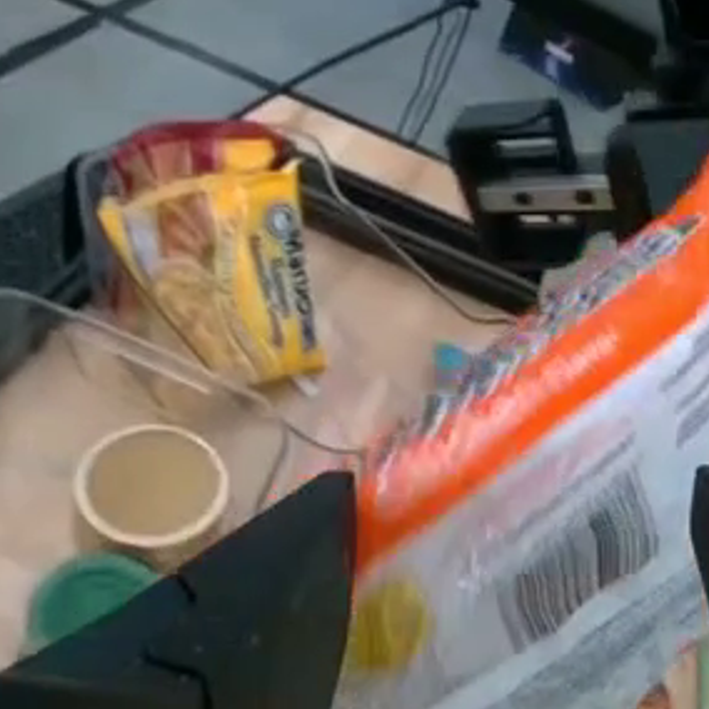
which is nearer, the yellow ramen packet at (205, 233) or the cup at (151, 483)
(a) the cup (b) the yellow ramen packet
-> (a) the cup
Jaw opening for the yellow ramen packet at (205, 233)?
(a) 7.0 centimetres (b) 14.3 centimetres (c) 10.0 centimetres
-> (c) 10.0 centimetres
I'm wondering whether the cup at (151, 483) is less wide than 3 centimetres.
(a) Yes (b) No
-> (b) No
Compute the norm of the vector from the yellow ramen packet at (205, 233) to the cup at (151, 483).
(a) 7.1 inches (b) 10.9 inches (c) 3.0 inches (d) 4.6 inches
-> (a) 7.1 inches
